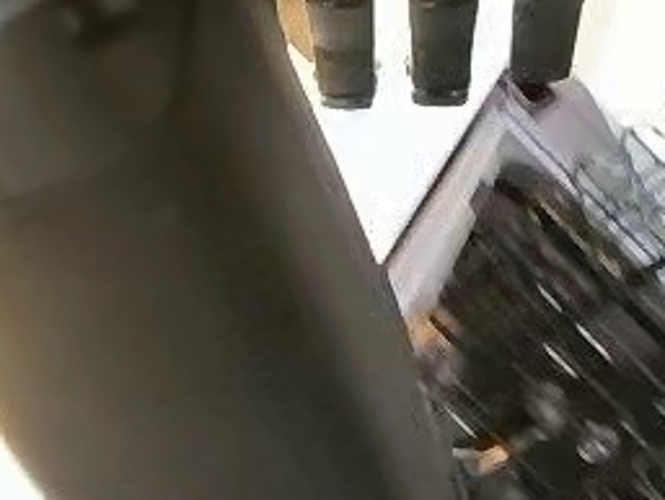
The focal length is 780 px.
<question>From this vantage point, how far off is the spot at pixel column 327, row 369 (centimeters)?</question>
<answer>The spot at pixel column 327, row 369 lies at roughly 7.0 centimeters from the camera.</answer>
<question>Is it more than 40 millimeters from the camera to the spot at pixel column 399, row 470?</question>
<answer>yes</answer>
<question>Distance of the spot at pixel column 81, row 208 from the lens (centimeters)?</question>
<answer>The distance from the camera to the spot at pixel column 81, row 208 is 5.7 centimeters.</answer>
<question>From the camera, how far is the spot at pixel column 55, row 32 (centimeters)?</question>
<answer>The estimated depth of the spot at pixel column 55, row 32 from the camera is 5.1 centimeters.</answer>
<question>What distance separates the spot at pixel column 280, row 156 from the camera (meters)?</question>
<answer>From where the picture was taken, the spot at pixel column 280, row 156 is about 0.064 meters away.</answer>
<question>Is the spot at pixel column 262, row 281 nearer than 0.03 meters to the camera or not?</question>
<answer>no</answer>
